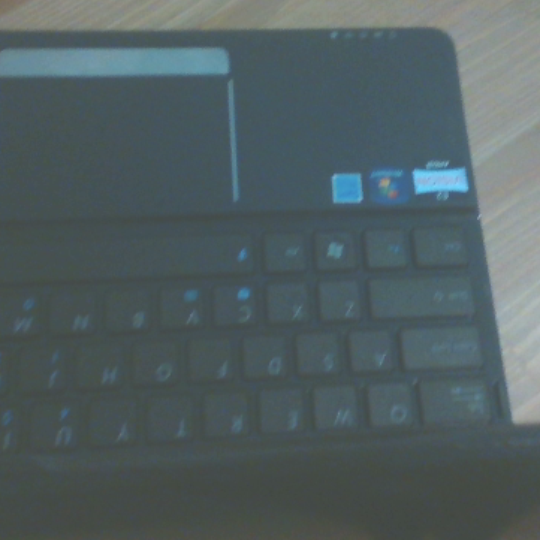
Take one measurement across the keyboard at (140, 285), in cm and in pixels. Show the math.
True span ~ 15.4 cm
Edges: (139, 34), (142, 462)
Apparent span = sqrt((142 - 139)**2 + (462 - 34)**2) = 428 px
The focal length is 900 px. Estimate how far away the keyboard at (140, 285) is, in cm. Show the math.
Distance from the camera = focal length * true span / apparent span = 900 * 15.4 / 428 = 32.4 cm
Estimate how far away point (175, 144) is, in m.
0.328
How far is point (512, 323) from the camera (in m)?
0.335
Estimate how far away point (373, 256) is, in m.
0.321
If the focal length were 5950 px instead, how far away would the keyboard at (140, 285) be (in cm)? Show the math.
Distance from the camera = focal length * true span / apparent span = 5950 * 15.4 / 428 = 214.1 cm
